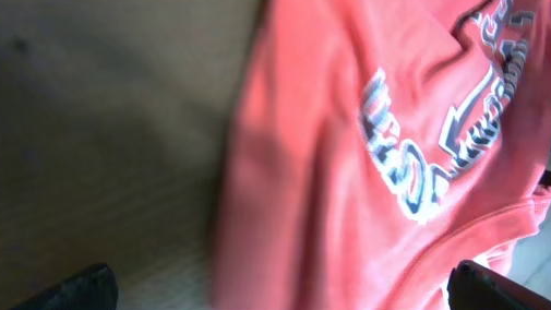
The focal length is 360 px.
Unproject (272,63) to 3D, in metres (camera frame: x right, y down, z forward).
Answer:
(-0.002, -0.045, 0.176)

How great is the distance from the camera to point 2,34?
4.96 inches

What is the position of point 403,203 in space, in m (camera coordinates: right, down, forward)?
(0.074, 0.028, 0.203)

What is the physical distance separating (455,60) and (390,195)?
0.436 ft

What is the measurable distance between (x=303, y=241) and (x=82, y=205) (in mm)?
93

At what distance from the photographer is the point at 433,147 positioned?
0.746ft

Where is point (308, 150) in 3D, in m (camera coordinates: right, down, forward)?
(0.016, -0.002, 0.176)

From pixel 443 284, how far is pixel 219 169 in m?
0.146

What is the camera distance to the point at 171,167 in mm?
144

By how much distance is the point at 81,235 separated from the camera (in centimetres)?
12.4

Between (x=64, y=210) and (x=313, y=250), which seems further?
(x=313, y=250)

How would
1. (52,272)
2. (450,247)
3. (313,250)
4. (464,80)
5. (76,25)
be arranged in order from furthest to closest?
(464,80) > (450,247) > (313,250) > (76,25) > (52,272)

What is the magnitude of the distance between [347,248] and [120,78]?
0.128 m

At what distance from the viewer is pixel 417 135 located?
8.74 inches

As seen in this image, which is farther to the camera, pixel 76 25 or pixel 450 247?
pixel 450 247

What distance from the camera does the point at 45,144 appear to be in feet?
0.410

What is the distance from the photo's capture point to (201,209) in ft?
0.480

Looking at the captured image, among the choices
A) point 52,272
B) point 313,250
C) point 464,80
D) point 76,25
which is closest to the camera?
point 52,272

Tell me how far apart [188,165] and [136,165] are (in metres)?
0.020

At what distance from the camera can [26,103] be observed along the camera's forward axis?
0.125 metres

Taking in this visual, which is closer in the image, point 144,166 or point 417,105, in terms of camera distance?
point 144,166

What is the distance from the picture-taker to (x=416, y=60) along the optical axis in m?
0.237

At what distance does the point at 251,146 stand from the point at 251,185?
0.017m
